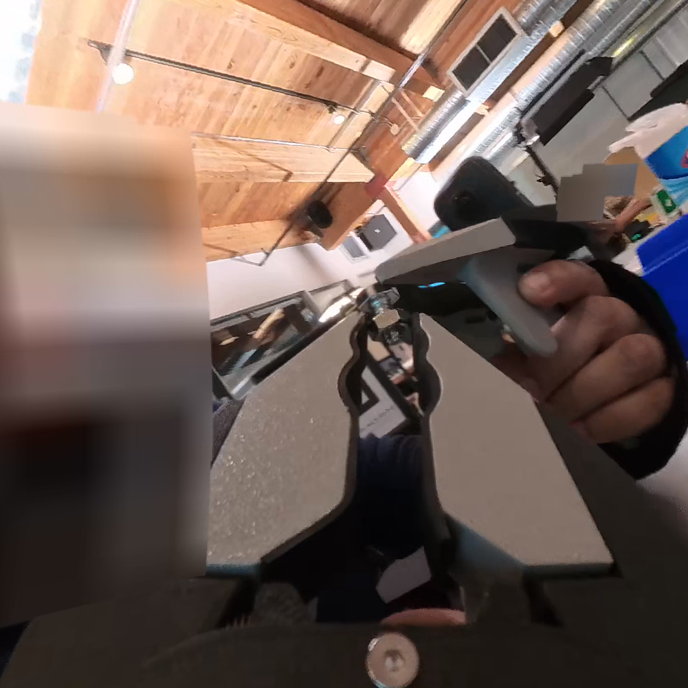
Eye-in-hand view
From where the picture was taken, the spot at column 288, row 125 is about 435.9 cm away.
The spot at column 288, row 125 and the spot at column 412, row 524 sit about 455.8 cm from each other.
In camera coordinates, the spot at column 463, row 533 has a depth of 6.6 cm.
